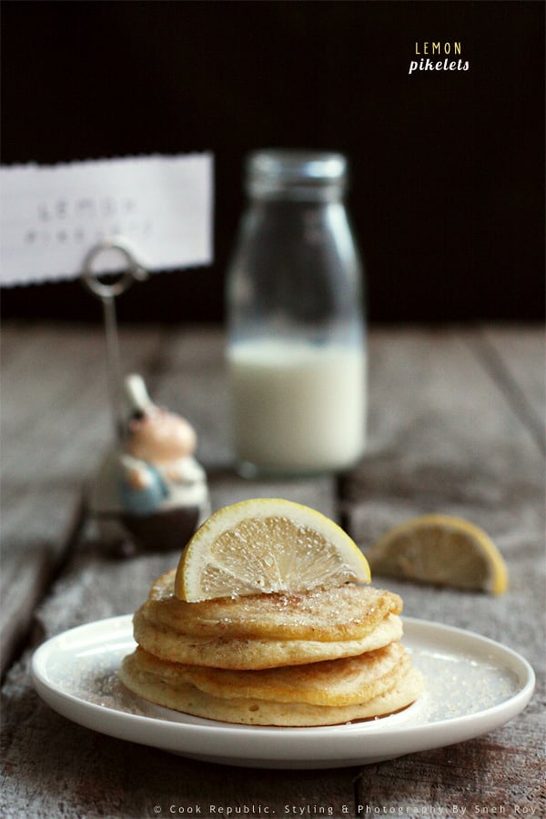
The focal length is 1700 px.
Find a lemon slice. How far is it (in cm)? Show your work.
Location: (266, 552)
Endpoints: (180, 560), (357, 547)
Size in the image = √((357 - 180)² + (560 - 547)²) = 177 px
Real size ≈ 5.2 cm
Distance from the camera = focal length × real size / size in the image = 1700 × 5.2 / 177 = 49.9 cm
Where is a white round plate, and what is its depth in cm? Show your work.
Location: (432, 721)
Endpoints: (43, 699), (527, 702)
Size in the image = √((527 - 43)² + (702 - 699)²) = 484 px
Real size ≈ 14.0 cm
Distance from the camera = focal length × real size / size in the image = 1700 × 14.0 / 484 = 49.2 cm
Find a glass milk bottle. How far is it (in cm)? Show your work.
Location: (295, 319)
Endpoints: (295, 153), (295, 475)
Size in the image = 475 - 153 = 322 px
Real size ≈ 16.3 cm
Distance from the camera = focal length × real size / size in the image = 1700 × 16.3 / 322 = 86.1 cm
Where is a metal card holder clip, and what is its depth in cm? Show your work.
Location: (109, 308)
Endpoints: (111, 237), (118, 438)
Size in the image = √((118 - 111)² + (438 - 237)²) = 201 px
Real size ≈ 8.6 cm
Distance from the camera = focal length × real size / size in the image = 1700 × 8.6 / 201 = 72.7 cm
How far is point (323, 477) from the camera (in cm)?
84.7
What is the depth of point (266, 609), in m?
0.489
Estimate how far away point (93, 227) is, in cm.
72.9
